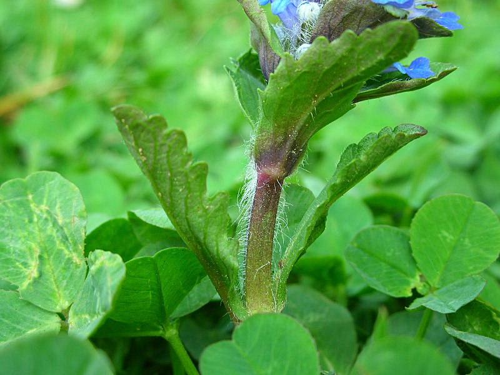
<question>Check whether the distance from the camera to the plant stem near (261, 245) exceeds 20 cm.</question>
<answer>no</answer>
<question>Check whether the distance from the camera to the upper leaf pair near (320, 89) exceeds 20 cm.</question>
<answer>no</answer>
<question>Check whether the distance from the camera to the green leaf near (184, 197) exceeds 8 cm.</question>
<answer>yes</answer>
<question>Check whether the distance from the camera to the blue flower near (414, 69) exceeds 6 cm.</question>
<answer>yes</answer>
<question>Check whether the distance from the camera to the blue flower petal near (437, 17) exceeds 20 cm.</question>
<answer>no</answer>
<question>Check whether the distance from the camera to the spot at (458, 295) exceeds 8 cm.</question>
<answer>yes</answer>
